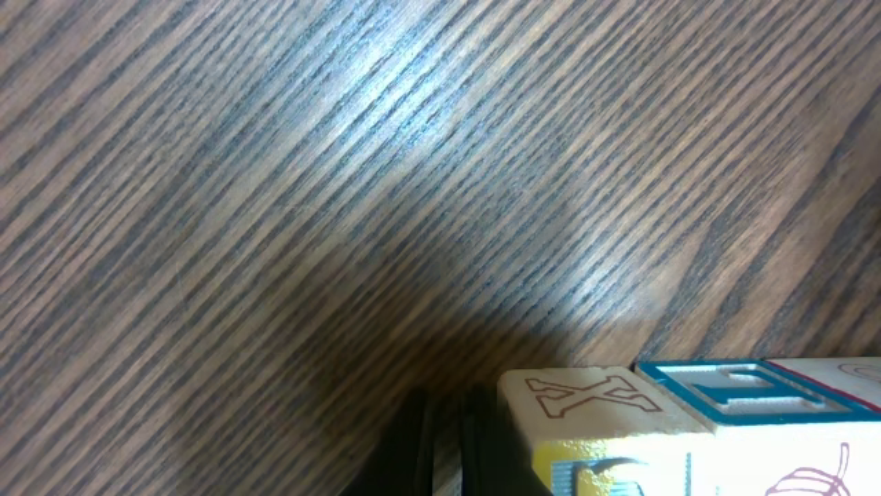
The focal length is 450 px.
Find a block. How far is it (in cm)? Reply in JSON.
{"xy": [616, 442], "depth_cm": 7.1}
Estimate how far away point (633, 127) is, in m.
0.09
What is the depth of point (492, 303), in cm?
9.5
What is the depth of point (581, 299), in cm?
9.6
